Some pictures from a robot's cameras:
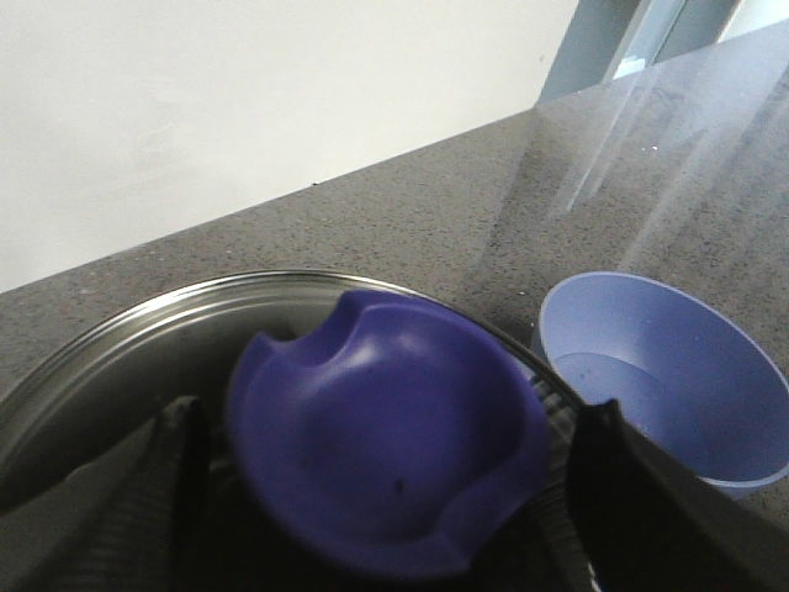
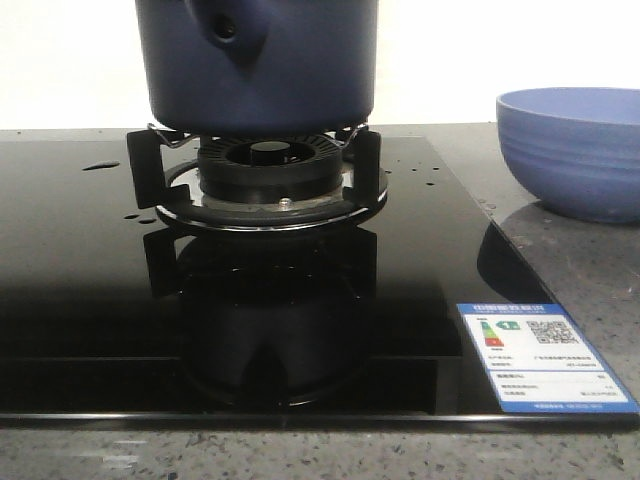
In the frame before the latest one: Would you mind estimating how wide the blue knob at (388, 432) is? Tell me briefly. About 5.4cm across.
